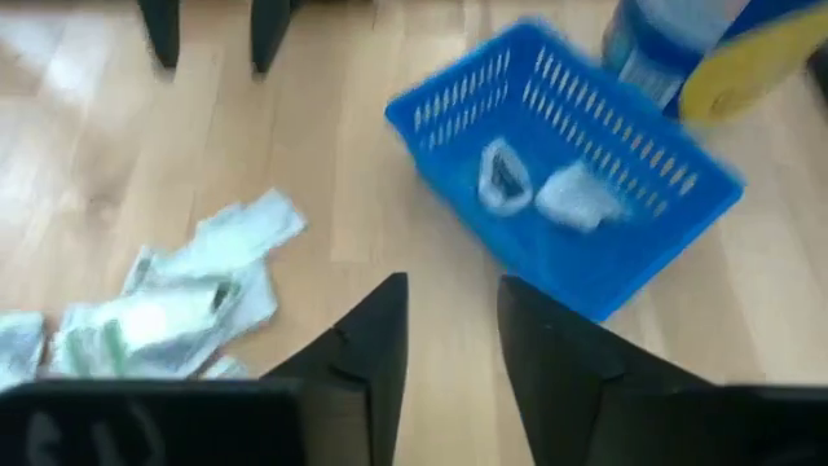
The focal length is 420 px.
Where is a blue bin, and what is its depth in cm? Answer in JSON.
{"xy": [569, 233], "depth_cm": 25.8}
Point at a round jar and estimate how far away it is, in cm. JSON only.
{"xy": [699, 53], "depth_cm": 22.4}
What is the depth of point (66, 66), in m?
0.33
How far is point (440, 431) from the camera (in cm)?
22.1
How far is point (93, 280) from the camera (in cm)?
25.5
